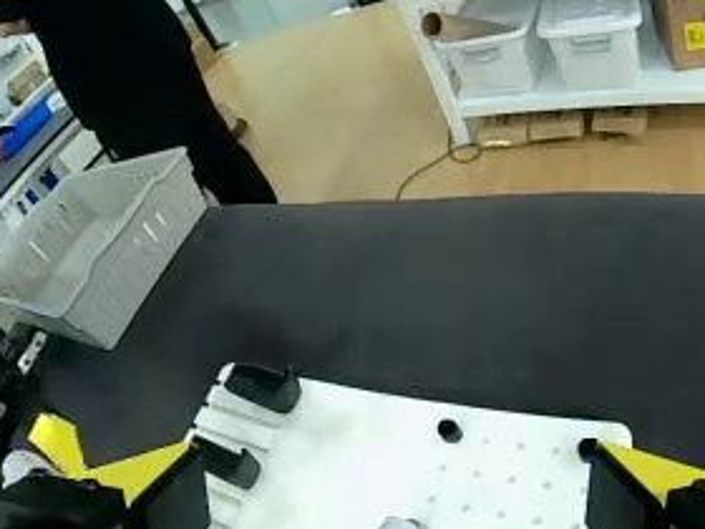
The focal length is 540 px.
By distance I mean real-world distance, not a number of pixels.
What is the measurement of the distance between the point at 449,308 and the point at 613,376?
0.410 feet

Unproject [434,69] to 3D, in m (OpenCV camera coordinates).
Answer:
(0.251, -0.625, 1.611)

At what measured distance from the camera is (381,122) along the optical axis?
2149mm

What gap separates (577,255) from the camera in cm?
34.0

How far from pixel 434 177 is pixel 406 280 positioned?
141.1 centimetres

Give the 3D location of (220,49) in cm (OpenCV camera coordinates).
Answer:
(-115.6, -181.2, 418.1)

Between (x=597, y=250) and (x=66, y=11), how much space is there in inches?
44.25

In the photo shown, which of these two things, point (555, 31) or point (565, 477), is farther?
point (555, 31)

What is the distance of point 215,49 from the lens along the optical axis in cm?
413.1

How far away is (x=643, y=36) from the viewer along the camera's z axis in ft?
4.930

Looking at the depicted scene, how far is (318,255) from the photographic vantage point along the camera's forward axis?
0.467m

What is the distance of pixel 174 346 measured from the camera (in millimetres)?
472

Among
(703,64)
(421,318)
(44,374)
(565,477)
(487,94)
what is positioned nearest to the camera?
(565,477)

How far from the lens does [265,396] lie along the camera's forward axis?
34.1 cm

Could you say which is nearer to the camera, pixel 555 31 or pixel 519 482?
pixel 519 482

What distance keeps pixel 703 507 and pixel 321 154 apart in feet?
7.188

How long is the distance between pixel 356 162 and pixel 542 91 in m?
0.776

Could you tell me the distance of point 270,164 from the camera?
232.2 centimetres

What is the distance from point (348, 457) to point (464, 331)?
11.1cm

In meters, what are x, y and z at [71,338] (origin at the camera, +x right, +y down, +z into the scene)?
(-0.332, 0.085, 0.561)

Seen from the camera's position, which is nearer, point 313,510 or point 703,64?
point 313,510

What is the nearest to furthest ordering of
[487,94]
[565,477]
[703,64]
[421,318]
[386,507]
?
[565,477] < [386,507] < [421,318] < [703,64] < [487,94]

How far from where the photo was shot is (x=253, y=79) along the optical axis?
3249mm
